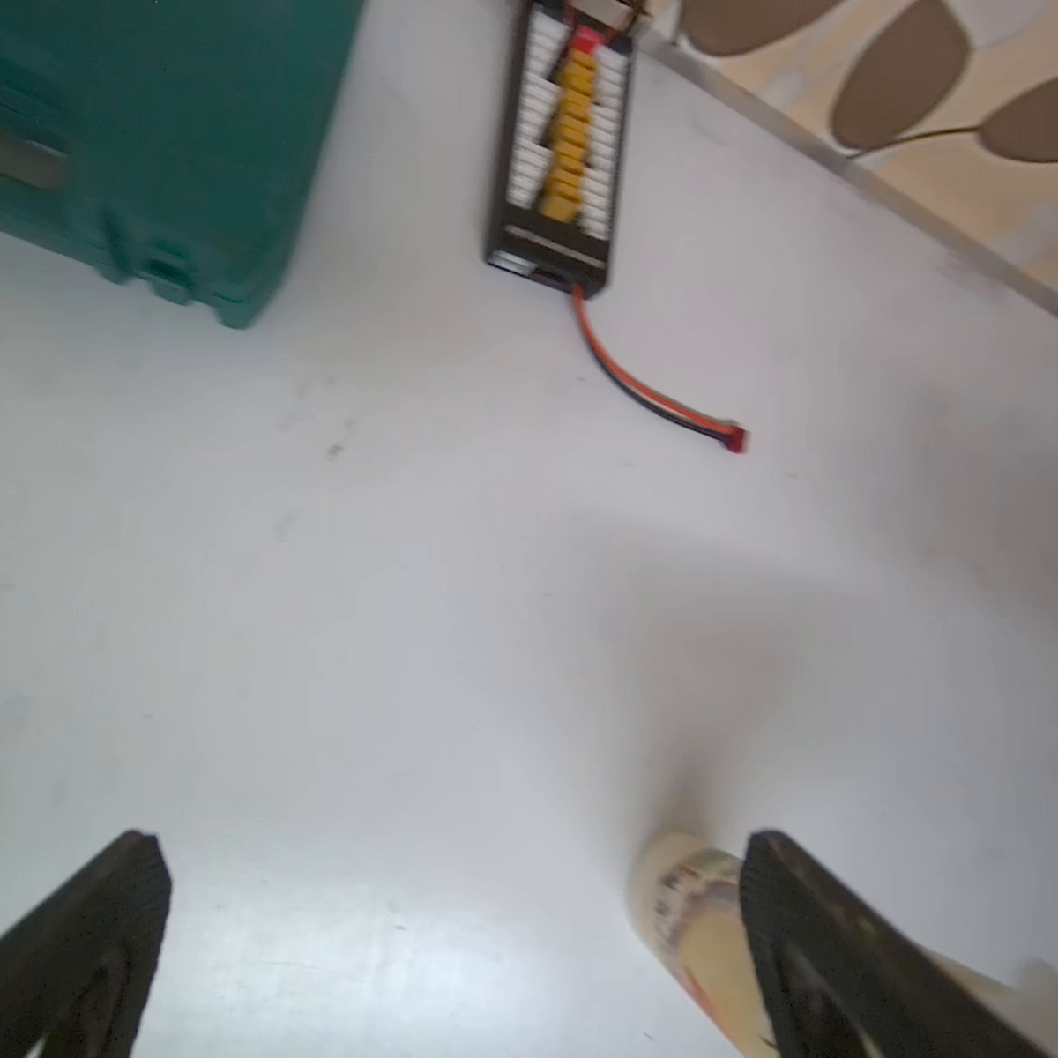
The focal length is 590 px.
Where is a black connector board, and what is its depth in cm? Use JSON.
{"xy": [571, 68], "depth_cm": 30.1}
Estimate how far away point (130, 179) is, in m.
0.204
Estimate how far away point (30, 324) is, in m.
0.237
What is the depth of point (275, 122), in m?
0.221
